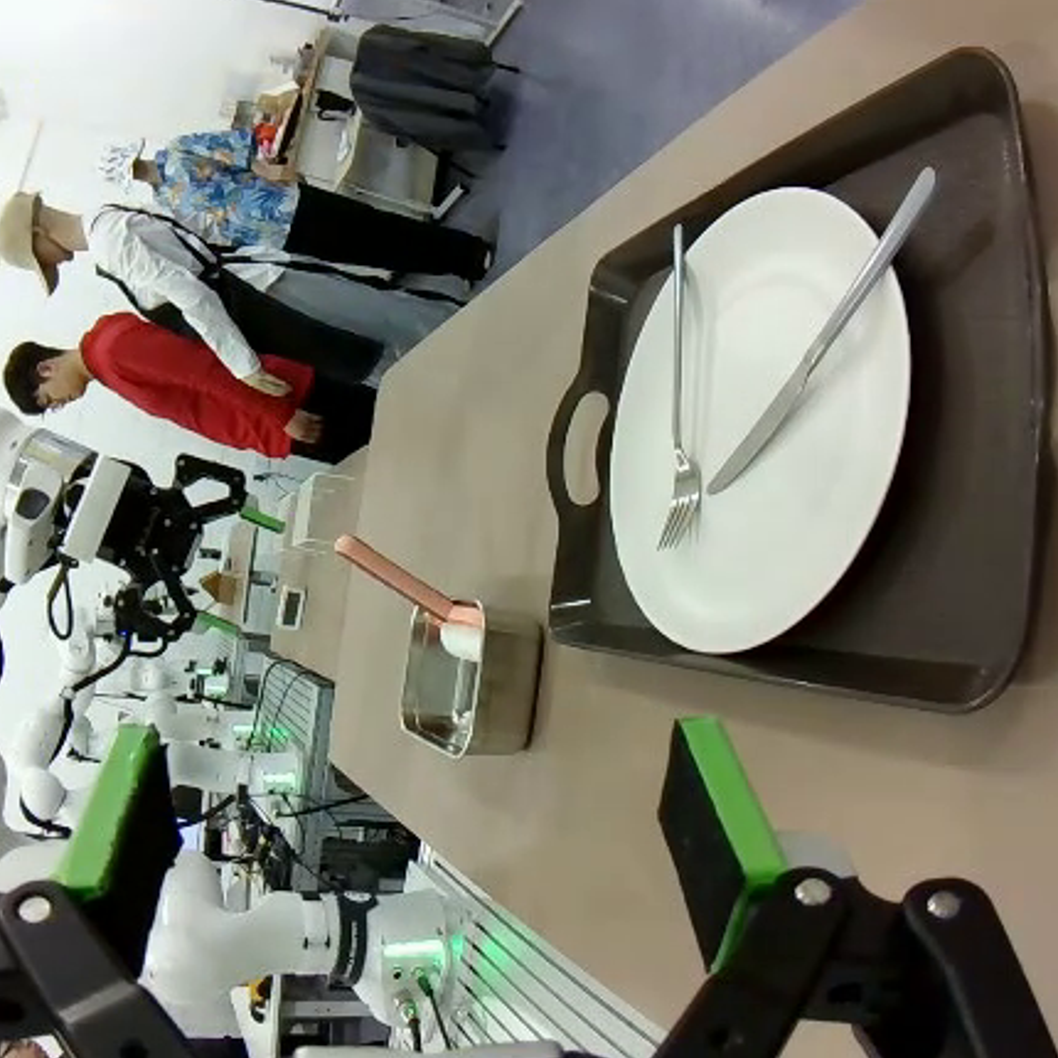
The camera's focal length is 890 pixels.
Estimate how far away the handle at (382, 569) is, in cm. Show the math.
True size ≈ 11.0 cm
Opposite edges: (337, 539), (450, 614)
Size in the image = sqrt((450 - 337)^2 + (614 - 539)^2) = 136 px
Distance from the camera = focal length * true size / size in the image = 890 * 11.0 / 136 = 72.0 cm
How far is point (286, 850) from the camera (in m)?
2.151
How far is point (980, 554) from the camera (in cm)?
32.4
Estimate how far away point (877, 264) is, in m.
0.366
